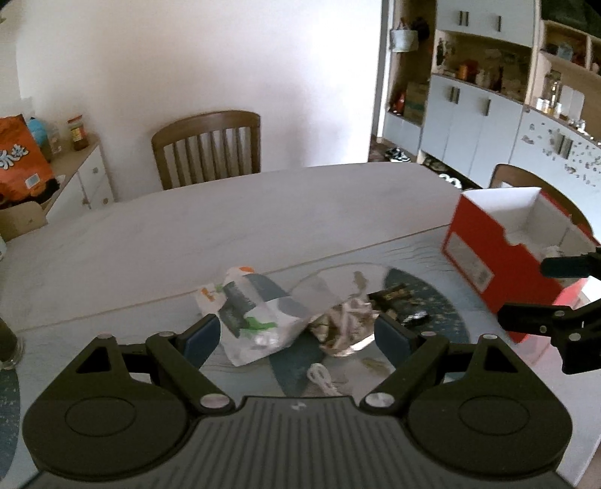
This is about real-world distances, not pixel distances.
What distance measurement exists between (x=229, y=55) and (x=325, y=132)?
0.604 m

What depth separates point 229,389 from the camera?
0.829 ft

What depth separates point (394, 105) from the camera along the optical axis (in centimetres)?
272.4

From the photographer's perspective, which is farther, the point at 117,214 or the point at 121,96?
the point at 121,96

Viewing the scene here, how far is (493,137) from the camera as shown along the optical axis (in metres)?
1.701

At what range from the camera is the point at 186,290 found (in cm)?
35.2

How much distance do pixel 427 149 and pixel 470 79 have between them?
87.8 centimetres

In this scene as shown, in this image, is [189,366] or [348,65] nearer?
[189,366]

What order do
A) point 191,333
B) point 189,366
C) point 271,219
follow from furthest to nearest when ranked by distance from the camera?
point 271,219 → point 191,333 → point 189,366

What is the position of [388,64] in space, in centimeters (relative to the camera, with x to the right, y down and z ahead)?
(100.2, -206.8, 251.2)

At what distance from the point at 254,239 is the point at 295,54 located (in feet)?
3.287

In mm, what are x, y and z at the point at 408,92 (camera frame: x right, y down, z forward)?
(1154, -1645, 2443)

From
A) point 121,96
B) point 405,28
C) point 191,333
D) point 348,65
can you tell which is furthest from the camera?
point 405,28

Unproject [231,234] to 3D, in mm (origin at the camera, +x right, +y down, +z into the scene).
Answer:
(-110, -25, 448)

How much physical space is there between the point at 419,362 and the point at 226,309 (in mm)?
240

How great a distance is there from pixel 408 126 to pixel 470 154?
2.869 ft

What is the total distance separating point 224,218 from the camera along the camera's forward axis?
0.479 metres

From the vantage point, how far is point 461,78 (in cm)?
190.1

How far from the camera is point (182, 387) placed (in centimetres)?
6.3

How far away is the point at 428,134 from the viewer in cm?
239.2

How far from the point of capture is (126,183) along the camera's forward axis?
1.071 m

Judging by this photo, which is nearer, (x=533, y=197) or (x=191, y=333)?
(x=191, y=333)

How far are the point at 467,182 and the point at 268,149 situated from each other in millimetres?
1939
